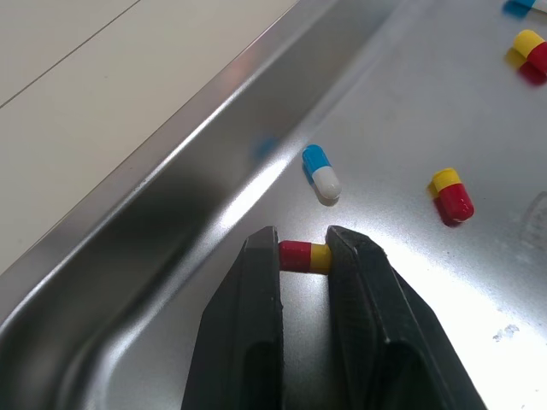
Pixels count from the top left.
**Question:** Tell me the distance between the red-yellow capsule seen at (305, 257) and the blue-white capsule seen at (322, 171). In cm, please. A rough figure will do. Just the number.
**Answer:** 3

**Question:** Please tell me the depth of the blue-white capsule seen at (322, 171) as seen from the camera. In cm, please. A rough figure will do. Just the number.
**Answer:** 11

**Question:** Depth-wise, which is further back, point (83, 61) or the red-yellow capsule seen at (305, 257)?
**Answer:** point (83, 61)

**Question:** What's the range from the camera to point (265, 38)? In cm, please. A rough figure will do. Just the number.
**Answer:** 12

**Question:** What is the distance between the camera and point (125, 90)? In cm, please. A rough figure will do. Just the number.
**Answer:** 15

